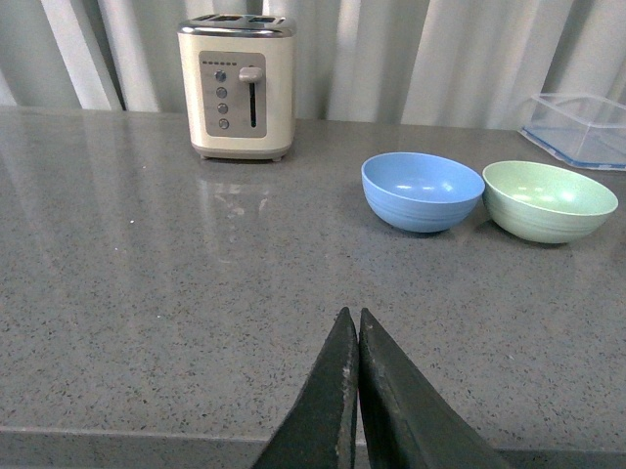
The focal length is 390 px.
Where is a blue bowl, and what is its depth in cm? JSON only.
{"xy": [422, 191], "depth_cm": 47.9}
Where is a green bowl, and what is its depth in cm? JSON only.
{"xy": [549, 200], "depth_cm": 46.2}
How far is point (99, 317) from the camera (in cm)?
30.3
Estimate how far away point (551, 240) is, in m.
0.397
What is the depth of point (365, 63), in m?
0.731
